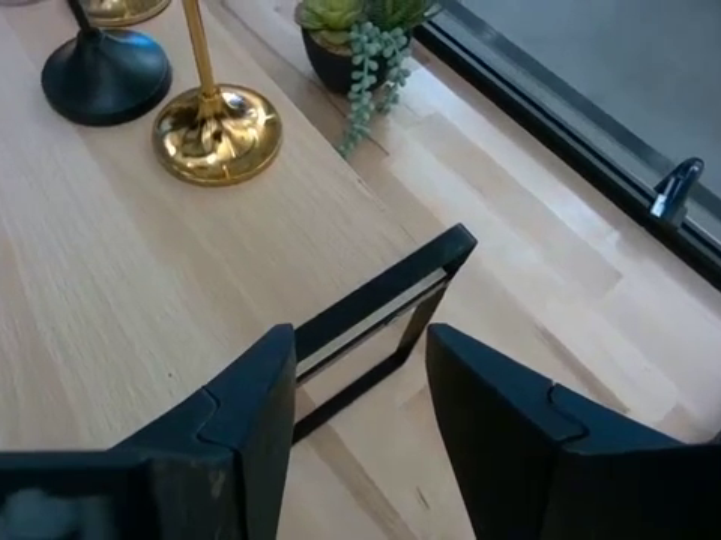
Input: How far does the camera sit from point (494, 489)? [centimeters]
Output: 8 centimeters
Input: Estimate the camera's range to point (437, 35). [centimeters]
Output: 50 centimeters
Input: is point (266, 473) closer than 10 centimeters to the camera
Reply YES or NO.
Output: YES
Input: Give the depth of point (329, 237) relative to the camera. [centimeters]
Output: 23 centimeters
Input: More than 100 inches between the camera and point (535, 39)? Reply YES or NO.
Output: NO
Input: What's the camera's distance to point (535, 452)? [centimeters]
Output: 7 centimeters
